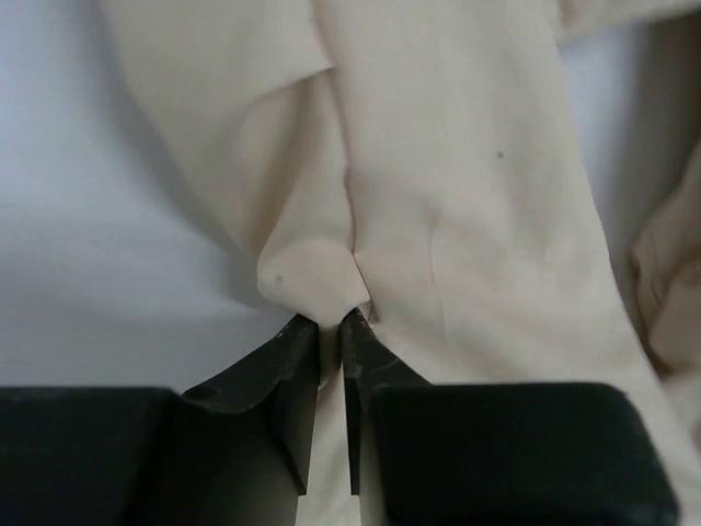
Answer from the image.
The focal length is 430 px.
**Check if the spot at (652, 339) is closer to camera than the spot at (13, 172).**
No

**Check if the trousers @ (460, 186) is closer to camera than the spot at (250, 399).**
No

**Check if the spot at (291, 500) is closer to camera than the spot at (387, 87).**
Yes

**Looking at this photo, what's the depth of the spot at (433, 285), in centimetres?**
14.9 cm

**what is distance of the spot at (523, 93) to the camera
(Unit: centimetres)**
14.8 cm

